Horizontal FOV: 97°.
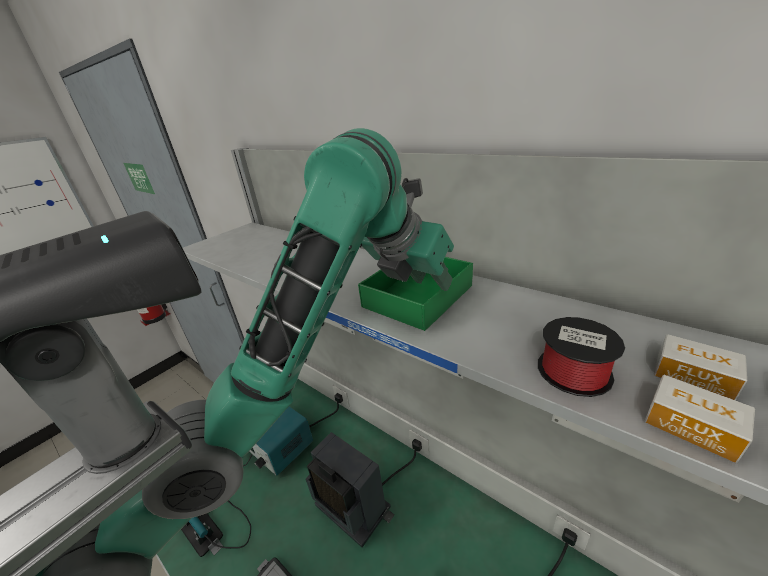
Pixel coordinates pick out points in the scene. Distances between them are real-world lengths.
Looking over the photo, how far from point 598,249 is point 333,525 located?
99.0cm

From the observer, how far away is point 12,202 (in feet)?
6.42

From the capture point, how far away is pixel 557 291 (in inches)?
24.68

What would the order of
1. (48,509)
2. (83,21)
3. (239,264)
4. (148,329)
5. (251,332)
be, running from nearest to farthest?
(48,509) → (251,332) → (239,264) → (83,21) → (148,329)

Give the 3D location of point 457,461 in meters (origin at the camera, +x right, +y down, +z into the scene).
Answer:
(0.221, 0.522, 1.031)

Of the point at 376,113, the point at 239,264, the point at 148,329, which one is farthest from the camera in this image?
the point at 148,329

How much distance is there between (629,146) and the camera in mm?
489

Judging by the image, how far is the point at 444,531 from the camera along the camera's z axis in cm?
94.4

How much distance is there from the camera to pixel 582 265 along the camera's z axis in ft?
1.90

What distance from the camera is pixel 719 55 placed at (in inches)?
15.80

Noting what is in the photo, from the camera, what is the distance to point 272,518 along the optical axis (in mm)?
1016

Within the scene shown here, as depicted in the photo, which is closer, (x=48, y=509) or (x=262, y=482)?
(x=48, y=509)

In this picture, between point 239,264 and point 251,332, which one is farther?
point 239,264

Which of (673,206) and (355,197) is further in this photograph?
(673,206)

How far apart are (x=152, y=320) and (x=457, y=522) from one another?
8.086ft

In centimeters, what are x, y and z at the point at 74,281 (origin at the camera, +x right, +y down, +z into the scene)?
(-16.4, -0.3, 18.2)

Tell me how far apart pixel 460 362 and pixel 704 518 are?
0.62 m

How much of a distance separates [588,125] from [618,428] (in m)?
0.42

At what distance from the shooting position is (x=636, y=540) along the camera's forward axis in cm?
77.2

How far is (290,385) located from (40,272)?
25.6 centimetres

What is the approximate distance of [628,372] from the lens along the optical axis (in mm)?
442

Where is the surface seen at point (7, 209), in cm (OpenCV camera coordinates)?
(-214.0, -44.6, 194.8)

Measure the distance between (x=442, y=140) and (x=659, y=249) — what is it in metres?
0.40
